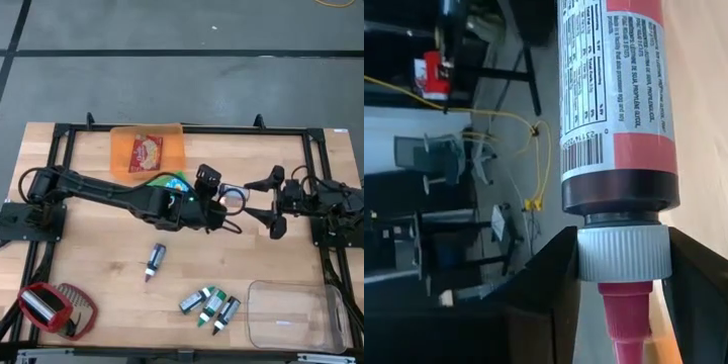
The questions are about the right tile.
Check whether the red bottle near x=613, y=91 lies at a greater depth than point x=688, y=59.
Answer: no
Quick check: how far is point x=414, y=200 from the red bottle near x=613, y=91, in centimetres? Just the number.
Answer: 480.1
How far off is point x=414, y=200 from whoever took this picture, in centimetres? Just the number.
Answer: 456.6
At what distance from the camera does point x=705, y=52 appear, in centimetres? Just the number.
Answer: 33.8
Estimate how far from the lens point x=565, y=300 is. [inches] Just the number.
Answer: 2.7
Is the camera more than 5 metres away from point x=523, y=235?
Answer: no
